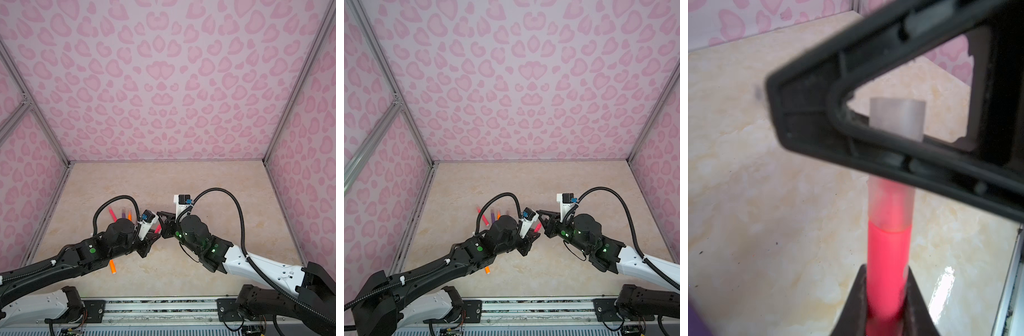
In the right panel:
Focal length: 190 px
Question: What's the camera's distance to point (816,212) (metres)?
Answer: around 0.289 metres

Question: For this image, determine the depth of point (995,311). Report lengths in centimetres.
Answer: around 23.5 centimetres

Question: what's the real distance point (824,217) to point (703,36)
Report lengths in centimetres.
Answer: around 48.7 centimetres

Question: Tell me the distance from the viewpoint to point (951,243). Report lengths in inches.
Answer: around 10.9 inches

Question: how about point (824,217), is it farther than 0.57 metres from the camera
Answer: nope

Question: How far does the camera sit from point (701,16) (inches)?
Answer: around 17.9 inches

